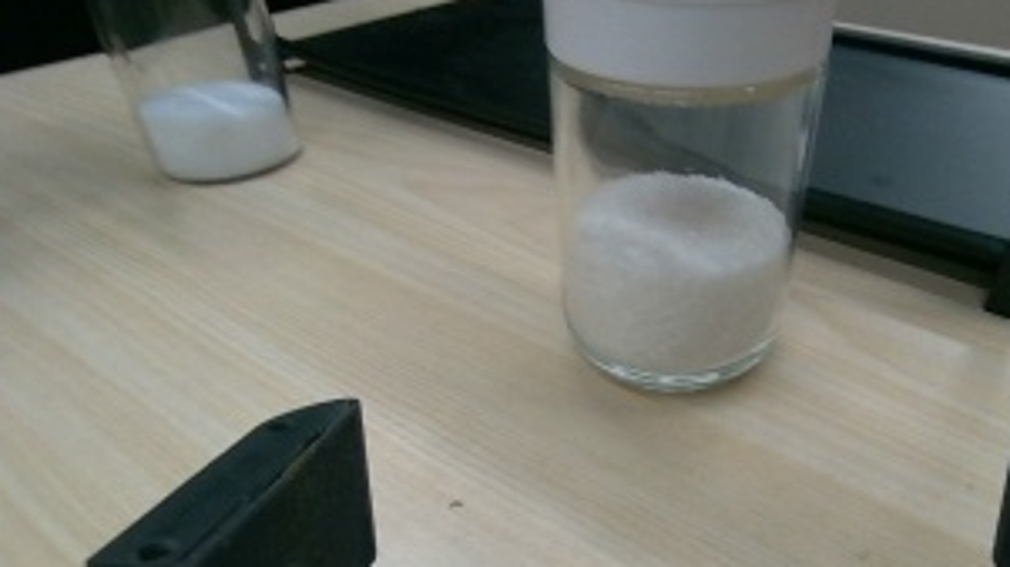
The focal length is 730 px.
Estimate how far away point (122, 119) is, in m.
0.350
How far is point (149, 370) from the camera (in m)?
0.201
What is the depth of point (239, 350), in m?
0.208
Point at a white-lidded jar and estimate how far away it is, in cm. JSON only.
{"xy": [686, 55], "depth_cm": 13.2}
